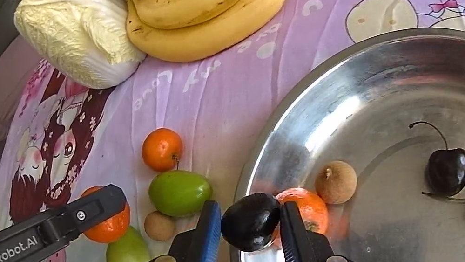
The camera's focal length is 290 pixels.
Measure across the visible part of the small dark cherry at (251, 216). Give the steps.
Actual span ~ 2.8 cm
Edge pixels: (237, 249), (262, 192)
Span in the image = sqrt((262 - 237)**2 + (249 - 192)**2) = 62 px
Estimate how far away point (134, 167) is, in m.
0.261
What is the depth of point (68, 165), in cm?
32.8
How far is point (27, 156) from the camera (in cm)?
38.5
